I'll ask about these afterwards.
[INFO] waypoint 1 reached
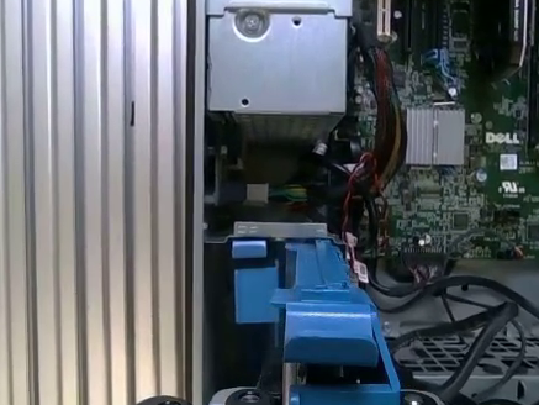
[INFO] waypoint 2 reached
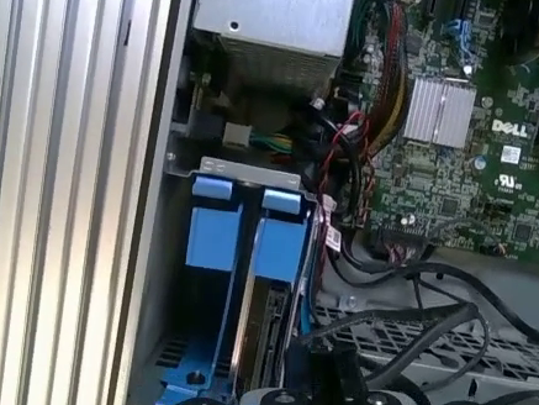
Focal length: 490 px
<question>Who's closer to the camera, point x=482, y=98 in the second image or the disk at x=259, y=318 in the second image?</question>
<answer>The disk at x=259, y=318 in the second image</answer>
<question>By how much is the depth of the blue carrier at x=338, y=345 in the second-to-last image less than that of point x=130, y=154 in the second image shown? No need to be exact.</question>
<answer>0.27m</answer>
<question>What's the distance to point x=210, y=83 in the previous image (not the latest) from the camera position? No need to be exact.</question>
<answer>0.22m</answer>
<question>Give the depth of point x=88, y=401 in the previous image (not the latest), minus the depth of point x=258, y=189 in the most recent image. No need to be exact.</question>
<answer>0.16m</answer>
